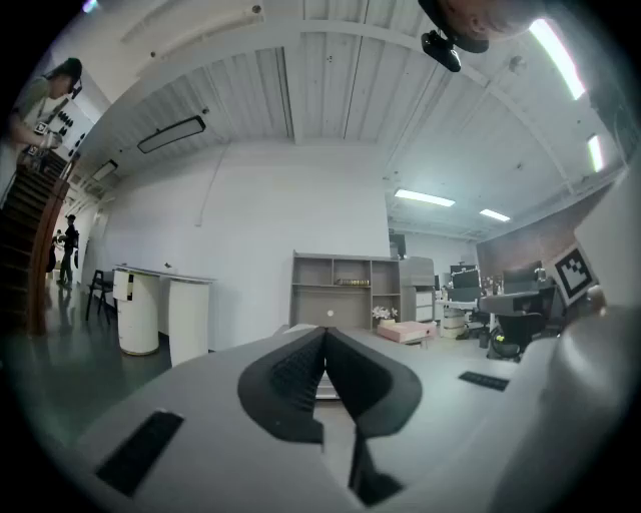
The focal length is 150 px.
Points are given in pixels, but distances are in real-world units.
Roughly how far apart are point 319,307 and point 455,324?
2896 mm

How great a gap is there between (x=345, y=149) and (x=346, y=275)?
1491 mm

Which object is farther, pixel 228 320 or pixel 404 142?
pixel 404 142

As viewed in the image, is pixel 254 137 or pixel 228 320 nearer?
pixel 228 320

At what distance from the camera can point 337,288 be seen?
48.78 inches

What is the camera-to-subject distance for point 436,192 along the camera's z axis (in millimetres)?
2470

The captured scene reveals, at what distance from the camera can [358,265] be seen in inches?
50.97

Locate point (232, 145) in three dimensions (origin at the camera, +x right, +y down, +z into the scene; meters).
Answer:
(-1.212, -1.484, 1.588)

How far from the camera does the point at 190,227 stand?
1.32m

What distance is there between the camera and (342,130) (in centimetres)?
155.8

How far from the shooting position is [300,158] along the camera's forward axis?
1542 mm

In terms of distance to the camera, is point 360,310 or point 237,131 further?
point 237,131

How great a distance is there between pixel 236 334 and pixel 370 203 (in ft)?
5.76

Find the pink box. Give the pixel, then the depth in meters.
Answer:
(406, 332), 0.750 meters

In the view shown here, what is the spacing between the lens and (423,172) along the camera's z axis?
2.08 metres

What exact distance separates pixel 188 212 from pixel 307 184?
1403 millimetres

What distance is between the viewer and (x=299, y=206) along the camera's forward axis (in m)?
1.41

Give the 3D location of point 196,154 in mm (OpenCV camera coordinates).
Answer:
(-1828, -1468, 1561)
